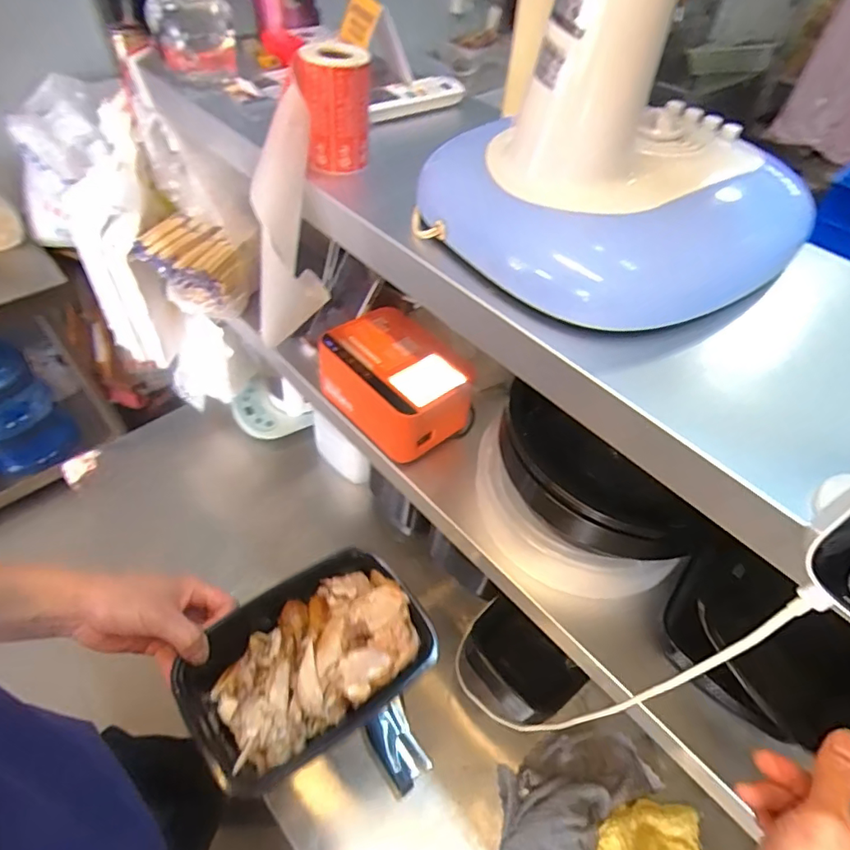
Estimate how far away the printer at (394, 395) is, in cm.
60.8
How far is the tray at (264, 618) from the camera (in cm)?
46.4
